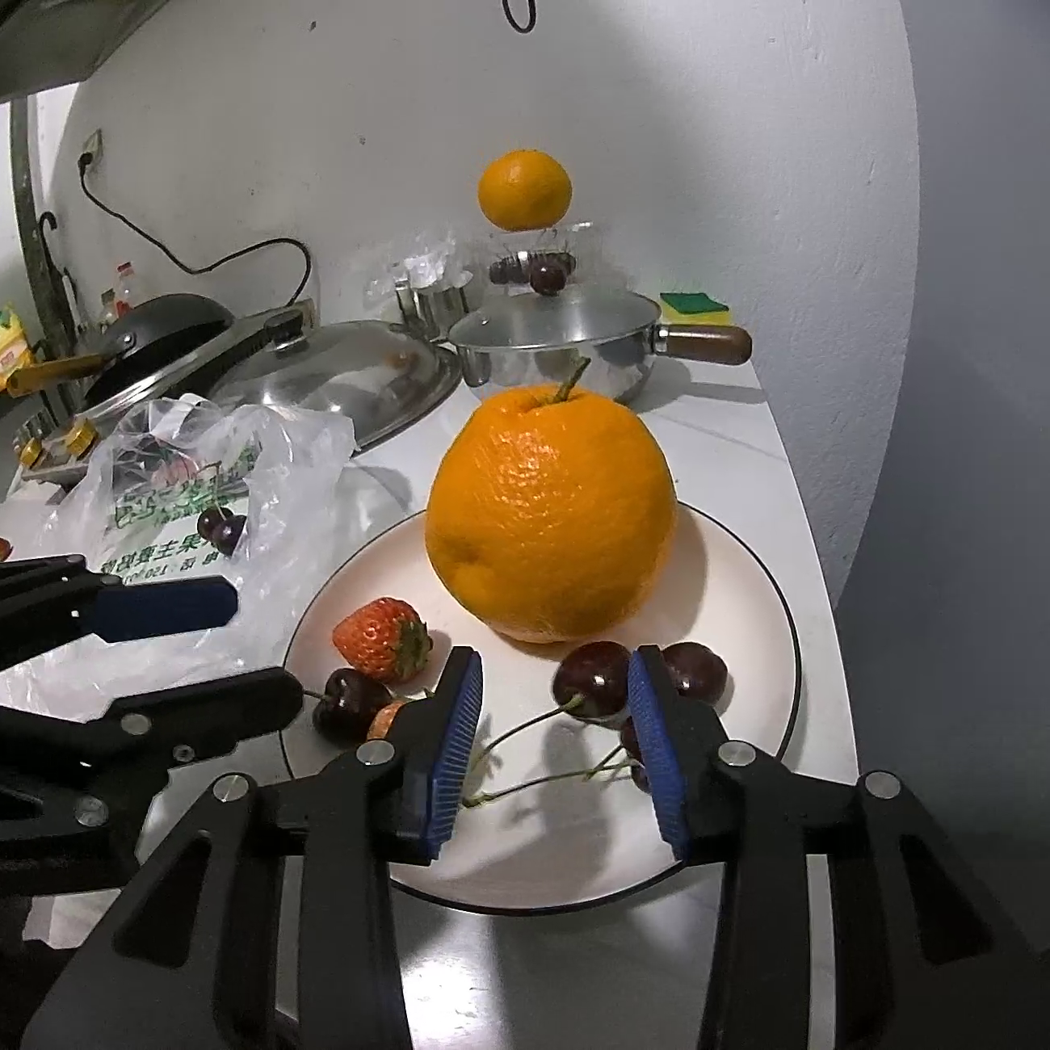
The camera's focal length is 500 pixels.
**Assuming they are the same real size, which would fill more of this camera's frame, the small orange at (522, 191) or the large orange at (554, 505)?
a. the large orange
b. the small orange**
a. the large orange

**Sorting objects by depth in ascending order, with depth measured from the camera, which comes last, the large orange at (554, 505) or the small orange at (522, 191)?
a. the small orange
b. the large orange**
a. the small orange

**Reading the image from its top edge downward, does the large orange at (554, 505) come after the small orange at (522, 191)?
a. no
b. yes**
b. yes

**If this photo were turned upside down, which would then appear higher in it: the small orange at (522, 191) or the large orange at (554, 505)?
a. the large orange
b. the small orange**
a. the large orange

